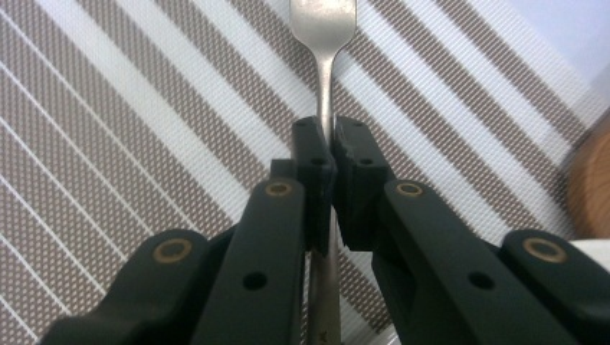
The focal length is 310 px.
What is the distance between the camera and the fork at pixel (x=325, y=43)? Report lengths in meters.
~0.109 m
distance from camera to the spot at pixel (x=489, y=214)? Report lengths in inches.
~5.0 in
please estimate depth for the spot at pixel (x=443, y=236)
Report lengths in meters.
~0.062 m
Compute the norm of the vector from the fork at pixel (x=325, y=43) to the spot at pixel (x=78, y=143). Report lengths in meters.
~0.099 m
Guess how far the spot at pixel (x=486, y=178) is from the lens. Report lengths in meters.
~0.128 m
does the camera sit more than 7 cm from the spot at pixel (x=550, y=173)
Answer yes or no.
Yes
